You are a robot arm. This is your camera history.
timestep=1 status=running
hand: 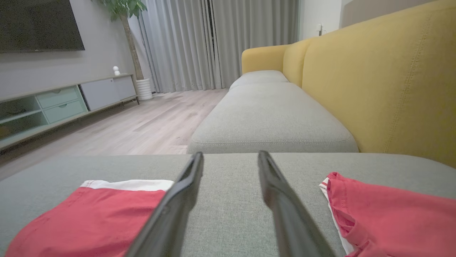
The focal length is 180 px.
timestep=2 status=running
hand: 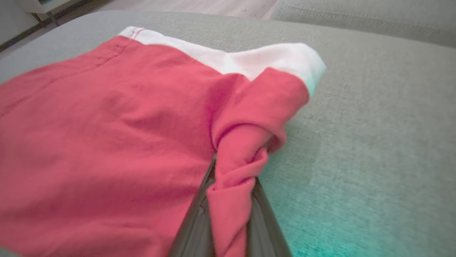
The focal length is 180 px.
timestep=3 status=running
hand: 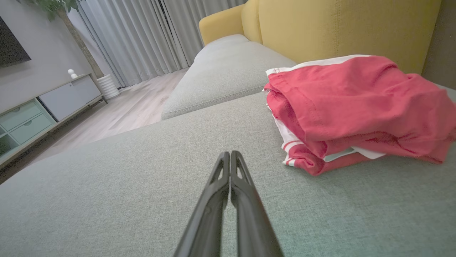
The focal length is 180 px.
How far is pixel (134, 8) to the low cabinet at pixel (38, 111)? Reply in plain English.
The Euclidean distance from pixel (134, 8) to the low cabinet at pixel (38, 111) measures 91.0 inches.
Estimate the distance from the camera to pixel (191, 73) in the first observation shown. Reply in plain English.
Seen from the camera, pixel (191, 73) in the first observation shown lies at a depth of 140.7 inches.
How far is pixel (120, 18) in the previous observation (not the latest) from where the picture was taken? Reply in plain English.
Pixel (120, 18) in the previous observation (not the latest) is at a depth of 11.6 inches.
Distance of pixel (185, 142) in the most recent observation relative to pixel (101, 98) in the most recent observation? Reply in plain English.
The vector from pixel (101, 98) in the most recent observation to pixel (185, 142) in the most recent observation has a length of 122.1 inches.
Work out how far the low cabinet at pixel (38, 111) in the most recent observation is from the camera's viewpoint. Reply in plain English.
The distance between the lens and the low cabinet at pixel (38, 111) in the most recent observation is 68.4 inches.
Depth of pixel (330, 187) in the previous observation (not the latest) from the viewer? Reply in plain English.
Measured from the camera, pixel (330, 187) in the previous observation (not the latest) is 3.8 inches away.
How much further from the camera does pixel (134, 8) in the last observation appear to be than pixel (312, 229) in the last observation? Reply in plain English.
Behind pixel (312, 229) in the last observation, at a greater camera distance, sits pixel (134, 8) in the last observation, by 109.0 inches.
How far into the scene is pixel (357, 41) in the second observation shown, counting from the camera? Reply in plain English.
The depth of pixel (357, 41) in the second observation shown is 7.0 inches.
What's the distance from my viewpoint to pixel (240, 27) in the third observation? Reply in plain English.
The range from the camera to pixel (240, 27) in the third observation is 93.1 inches.
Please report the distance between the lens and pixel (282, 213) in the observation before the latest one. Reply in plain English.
The distance from the camera to pixel (282, 213) in the observation before the latest one comes out to 3.6 inches.
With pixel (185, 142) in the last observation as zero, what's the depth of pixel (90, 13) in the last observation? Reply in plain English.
Subtracting the depth of pixel (185, 142) in the last observation from that of pixel (90, 13) in the last observation gives 102.5 inches.
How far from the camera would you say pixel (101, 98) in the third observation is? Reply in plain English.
Seen from the camera, pixel (101, 98) in the third observation lies at a depth of 104.9 inches.
